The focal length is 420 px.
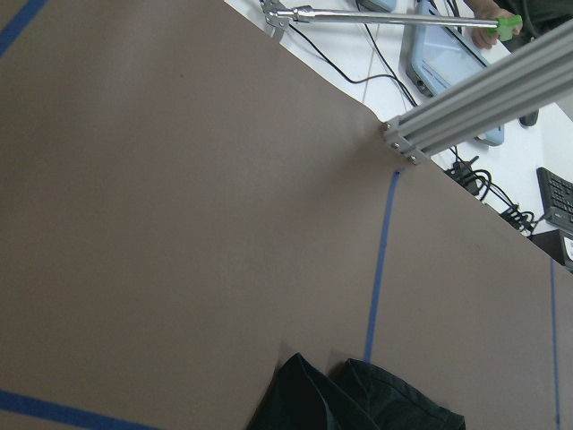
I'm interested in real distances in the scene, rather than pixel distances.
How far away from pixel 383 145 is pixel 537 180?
2.280 ft

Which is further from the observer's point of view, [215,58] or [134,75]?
[215,58]

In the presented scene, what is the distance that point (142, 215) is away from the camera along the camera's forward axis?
0.323 metres

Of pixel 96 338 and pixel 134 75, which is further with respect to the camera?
pixel 134 75

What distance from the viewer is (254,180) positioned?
39.4cm

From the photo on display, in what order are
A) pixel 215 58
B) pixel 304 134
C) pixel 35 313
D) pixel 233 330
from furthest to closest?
pixel 304 134 > pixel 215 58 > pixel 233 330 > pixel 35 313

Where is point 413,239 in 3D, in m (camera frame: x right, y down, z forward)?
(0.154, 0.027, 0.510)

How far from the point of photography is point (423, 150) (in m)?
0.523

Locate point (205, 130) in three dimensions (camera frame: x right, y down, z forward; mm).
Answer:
(-74, -79, 377)

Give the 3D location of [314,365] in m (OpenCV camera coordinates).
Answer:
(0.025, 0.133, 0.375)

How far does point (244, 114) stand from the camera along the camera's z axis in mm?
409

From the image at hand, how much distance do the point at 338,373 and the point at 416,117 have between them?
0.297 m

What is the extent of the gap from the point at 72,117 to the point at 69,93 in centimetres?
2.0

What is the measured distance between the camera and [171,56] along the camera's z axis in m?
0.377

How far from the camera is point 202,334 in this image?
12.83 inches

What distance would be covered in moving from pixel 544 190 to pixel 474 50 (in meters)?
0.377

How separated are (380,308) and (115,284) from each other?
0.270 m

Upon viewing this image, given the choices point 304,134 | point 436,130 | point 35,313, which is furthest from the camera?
point 436,130

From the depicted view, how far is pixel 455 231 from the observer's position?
56.8 centimetres

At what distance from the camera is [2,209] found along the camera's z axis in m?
0.270

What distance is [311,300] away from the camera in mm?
392

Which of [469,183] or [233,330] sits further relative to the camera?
[469,183]

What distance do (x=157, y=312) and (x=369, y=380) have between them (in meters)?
0.207
